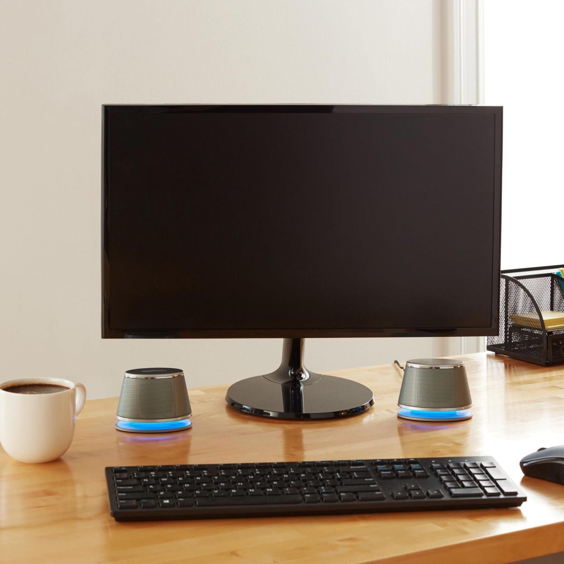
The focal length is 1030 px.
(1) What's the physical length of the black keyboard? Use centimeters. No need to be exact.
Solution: 43
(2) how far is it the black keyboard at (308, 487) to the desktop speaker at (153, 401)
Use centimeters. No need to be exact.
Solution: 29
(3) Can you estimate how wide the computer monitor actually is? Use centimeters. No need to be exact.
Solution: 52
